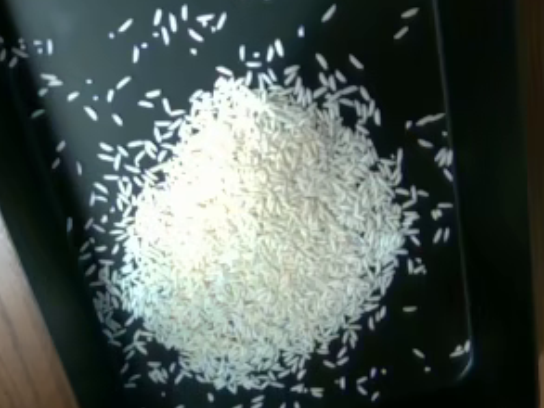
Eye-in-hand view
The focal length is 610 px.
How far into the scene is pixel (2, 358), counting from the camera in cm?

27.3

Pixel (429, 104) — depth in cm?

25.8

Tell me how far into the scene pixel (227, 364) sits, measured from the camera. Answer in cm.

28.4

